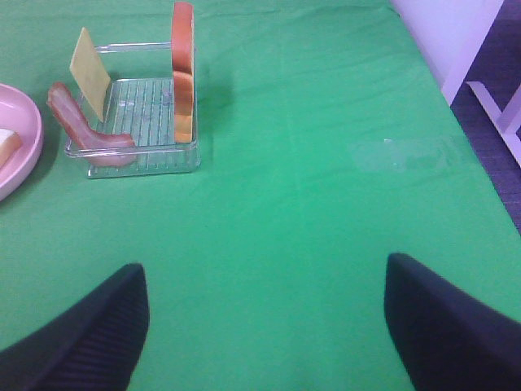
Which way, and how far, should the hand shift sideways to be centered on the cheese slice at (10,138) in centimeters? 26.8cm to the left
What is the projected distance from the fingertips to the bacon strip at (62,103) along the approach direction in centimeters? 31.5cm
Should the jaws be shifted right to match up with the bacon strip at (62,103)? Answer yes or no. no
